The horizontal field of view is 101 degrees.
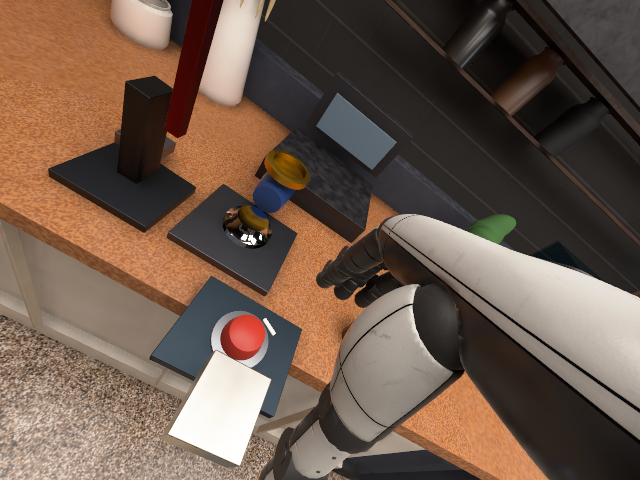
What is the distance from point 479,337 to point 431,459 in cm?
139.2

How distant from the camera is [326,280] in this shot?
259mm

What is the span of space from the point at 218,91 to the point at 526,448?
129.1 centimetres

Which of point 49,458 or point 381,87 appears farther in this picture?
point 381,87

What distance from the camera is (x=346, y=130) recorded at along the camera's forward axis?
107.1 cm

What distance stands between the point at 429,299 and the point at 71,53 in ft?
4.075

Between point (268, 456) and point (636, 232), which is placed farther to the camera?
point (636, 232)

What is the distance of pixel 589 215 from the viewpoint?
6.822 feet

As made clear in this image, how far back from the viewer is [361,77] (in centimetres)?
186.6

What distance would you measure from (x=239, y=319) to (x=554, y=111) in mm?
2312

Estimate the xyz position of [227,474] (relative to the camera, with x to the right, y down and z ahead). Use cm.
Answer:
(-41.4, 104.9, 118.1)

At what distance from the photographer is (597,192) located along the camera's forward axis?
1968 millimetres

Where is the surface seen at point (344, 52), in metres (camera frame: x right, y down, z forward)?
(0.167, -1.278, 1.800)

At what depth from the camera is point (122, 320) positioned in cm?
94.3

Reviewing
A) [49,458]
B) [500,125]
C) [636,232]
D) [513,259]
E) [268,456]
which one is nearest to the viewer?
[513,259]

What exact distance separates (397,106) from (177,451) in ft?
7.729

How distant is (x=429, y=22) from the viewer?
1612 mm

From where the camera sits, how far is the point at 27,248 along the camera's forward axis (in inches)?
30.82

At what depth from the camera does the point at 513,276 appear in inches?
3.14

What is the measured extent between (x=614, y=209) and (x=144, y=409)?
10.756 feet

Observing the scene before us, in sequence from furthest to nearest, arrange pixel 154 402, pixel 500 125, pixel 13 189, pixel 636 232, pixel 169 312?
pixel 636 232
pixel 500 125
pixel 154 402
pixel 169 312
pixel 13 189

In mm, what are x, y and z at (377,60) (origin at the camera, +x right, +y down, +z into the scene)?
(389, -1213, 1785)
